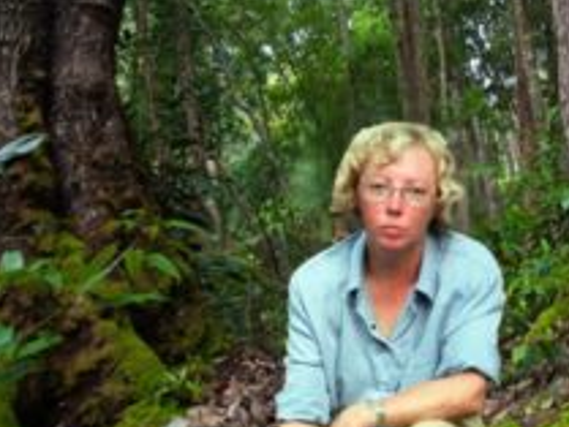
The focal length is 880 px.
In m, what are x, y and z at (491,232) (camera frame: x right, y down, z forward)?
(1.91, 0.19, 8.09)

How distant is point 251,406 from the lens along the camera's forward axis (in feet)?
16.5

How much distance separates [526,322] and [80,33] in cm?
342

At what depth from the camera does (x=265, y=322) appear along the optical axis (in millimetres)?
7364

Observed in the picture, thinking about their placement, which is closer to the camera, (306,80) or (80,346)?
(80,346)

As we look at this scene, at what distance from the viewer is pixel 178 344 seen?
5.43m

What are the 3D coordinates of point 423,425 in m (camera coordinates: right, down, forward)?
(0.35, 0.53, 2.23)

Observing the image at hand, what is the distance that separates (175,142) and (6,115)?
9.09 ft

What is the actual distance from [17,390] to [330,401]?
2.43 metres

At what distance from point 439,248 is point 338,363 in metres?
0.43

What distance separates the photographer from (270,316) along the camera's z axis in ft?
24.7

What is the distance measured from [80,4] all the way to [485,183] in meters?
22.9

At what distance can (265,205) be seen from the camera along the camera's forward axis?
1437 centimetres

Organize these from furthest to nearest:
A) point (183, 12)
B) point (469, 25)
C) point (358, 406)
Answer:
point (469, 25), point (183, 12), point (358, 406)

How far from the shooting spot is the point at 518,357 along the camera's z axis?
191 inches

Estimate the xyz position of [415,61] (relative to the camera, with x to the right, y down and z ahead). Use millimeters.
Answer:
(2070, -2435, 13995)

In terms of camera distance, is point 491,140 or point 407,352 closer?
point 407,352

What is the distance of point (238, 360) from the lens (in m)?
5.72

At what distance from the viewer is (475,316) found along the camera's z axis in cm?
243

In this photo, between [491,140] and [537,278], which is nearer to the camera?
[537,278]

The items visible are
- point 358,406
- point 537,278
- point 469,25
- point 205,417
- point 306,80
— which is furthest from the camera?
point 469,25

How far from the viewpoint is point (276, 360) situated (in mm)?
6059

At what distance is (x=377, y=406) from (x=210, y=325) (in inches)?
135
